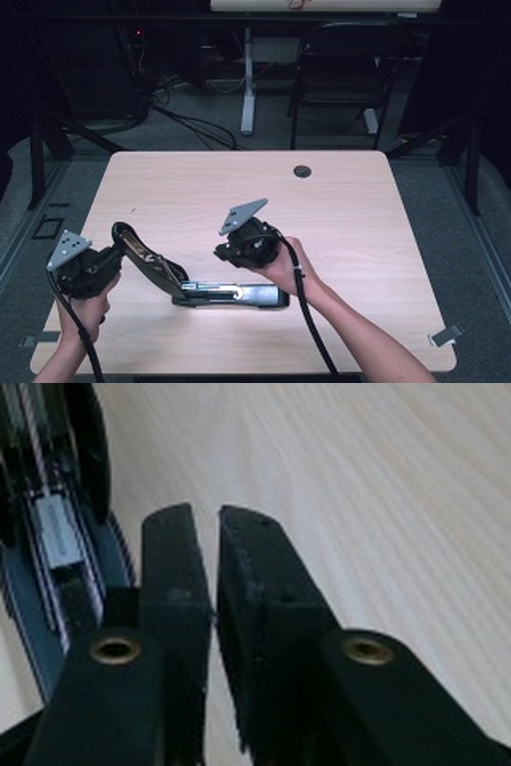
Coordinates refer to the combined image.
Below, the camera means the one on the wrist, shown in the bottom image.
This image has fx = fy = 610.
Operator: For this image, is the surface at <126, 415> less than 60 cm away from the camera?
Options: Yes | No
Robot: Yes
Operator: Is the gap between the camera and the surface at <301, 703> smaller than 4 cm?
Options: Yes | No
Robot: No
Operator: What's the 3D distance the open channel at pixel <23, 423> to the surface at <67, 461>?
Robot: 2.2 cm
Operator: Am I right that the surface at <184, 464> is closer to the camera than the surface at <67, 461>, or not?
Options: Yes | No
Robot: No
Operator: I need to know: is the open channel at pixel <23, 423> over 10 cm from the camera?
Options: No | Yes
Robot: Yes
